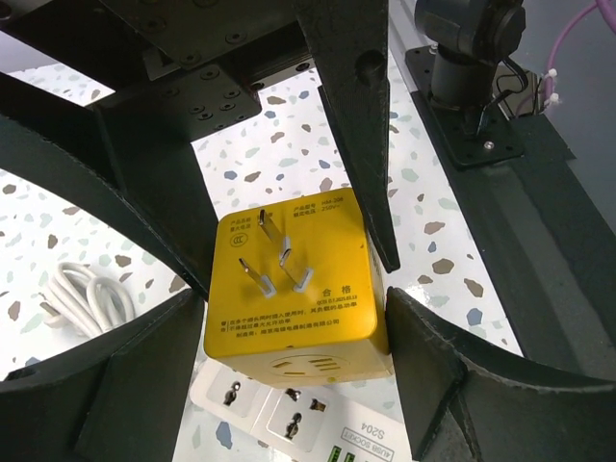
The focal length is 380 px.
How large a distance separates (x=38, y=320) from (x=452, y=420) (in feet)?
1.30

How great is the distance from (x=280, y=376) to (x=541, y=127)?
388 mm

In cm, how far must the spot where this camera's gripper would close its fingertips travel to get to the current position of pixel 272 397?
14.6

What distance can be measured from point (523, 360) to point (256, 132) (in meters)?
0.41

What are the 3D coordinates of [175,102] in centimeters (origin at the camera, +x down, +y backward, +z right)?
(-4.5, -12.9, -4.8)

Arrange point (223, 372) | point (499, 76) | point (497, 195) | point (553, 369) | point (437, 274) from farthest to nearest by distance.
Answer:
point (499, 76) > point (497, 195) > point (437, 274) > point (223, 372) > point (553, 369)

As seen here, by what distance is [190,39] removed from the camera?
99mm

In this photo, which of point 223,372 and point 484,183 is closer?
point 223,372

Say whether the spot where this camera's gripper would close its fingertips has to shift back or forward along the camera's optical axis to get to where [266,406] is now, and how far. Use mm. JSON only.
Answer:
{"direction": "forward", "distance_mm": 110}

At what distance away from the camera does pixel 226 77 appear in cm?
12.4

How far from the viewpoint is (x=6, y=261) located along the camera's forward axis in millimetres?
389

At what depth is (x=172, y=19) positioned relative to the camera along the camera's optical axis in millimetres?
91

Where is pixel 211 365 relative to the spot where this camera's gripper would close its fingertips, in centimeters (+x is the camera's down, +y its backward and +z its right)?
(7.3, -12.9, -6.8)

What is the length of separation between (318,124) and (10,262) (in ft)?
1.19

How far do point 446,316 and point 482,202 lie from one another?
120 millimetres

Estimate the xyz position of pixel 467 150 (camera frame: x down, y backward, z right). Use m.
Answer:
(-0.085, -0.379, 0.155)

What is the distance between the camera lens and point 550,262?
1.031ft

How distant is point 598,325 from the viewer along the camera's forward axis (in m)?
0.28

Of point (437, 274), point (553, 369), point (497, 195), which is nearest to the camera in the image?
point (553, 369)

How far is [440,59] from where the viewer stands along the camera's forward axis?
1.232 feet

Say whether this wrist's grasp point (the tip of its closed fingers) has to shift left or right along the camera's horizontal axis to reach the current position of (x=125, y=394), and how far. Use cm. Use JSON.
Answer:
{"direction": "left", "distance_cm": 3.4}

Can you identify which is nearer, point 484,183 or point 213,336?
point 213,336

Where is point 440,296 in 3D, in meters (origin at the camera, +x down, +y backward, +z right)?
(0.053, -0.315, 0.106)

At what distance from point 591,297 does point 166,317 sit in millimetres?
324

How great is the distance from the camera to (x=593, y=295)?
11.62 inches

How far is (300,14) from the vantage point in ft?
0.26

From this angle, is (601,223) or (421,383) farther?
(601,223)
